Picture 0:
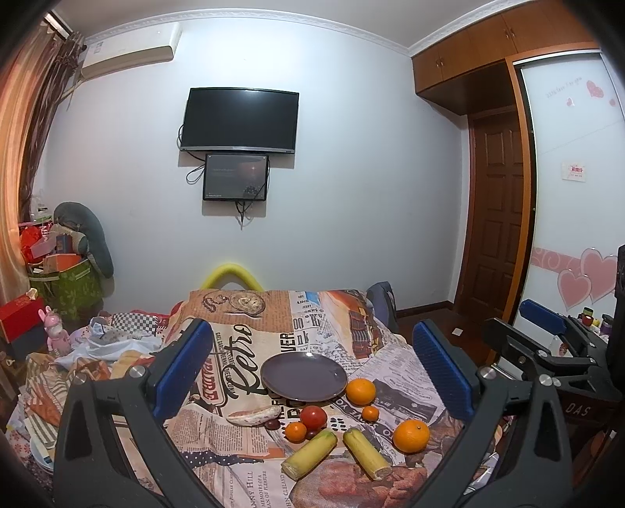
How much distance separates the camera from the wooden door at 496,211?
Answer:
roughly 65.0 inches
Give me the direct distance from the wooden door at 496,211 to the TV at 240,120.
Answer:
roughly 84.7 inches
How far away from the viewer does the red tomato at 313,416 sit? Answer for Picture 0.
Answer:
roughly 13.6 inches
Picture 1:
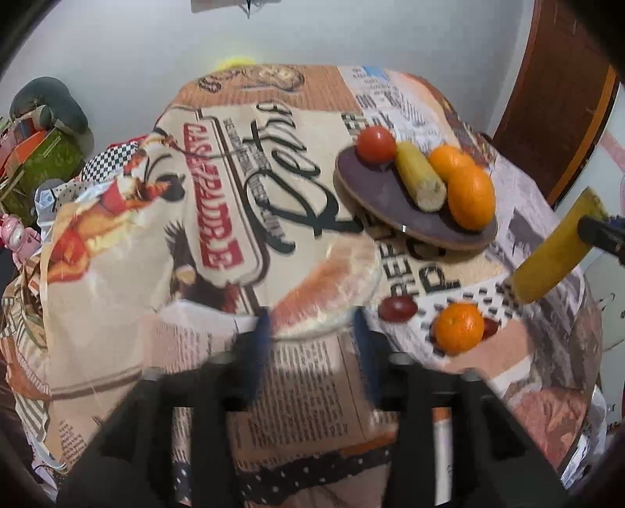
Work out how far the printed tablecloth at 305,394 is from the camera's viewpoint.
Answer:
roughly 5.1 inches
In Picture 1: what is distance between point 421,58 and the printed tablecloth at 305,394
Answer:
roughly 66.0 inches
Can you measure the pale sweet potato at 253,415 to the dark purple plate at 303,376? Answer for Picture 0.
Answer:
roughly 7.0 inches
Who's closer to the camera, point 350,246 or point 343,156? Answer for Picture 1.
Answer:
point 350,246
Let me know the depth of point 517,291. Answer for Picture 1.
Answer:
roughly 6.6 inches
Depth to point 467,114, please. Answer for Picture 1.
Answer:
roughly 56.2 inches
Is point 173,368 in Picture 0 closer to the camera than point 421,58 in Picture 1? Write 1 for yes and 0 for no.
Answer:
1
